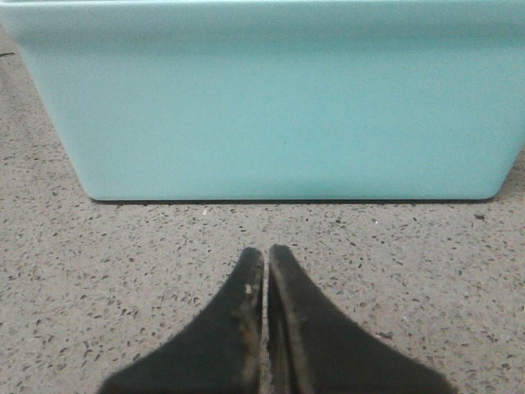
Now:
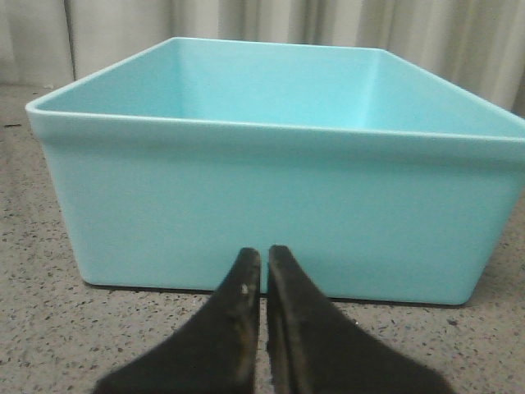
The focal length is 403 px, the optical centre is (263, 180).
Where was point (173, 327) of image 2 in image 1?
[185, 237]
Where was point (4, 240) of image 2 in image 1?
[5, 164]
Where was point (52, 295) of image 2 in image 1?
[59, 212]
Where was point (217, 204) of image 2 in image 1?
[218, 103]
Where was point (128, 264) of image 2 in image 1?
[132, 177]
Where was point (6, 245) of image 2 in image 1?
[7, 169]
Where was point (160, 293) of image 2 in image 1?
[169, 205]
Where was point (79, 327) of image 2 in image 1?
[89, 241]
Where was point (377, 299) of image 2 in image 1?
[398, 198]
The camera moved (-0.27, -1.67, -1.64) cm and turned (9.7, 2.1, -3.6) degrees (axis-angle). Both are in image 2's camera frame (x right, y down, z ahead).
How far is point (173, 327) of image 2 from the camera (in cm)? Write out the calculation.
Same point in image 1: (185, 237)
Lens distortion: small
With the camera's turn undone = (185, 237) rotated by (-9.7, -2.1, 3.6) degrees = (160, 304)
Parallax in y = 304 − 327 = -23 px
Pixels from centre = 304 − 180 = 124 px
Depth = (focal length × move down − pixels from centre × move ahead) / parallax = (403 × (-1.67) − 124 × (-1.64)) / (-23) = (-673.01 − (-203.36)) / (-23) = -469.65 / (-23) = 20.4 cm
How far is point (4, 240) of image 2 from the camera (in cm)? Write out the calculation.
Same point in image 1: (5, 164)
Lens distortion: small
With the camera's turn undone = (5, 164) rotated by (-9.7, -2.1, 3.6) degrees = (-18, 216)
Parallax in y = 216 − 240 = -24 px
Pixels from centre = 216 − 180 = 36 px
Depth = (focal length × move down − pixels from centre × move ahead) / parallax = (403 × (-1.67) − 36 × (-1.64)) / (-24) = (-673.01 − (-59.04)) / (-24) = -613.97 / (-24) = 25.6 cm
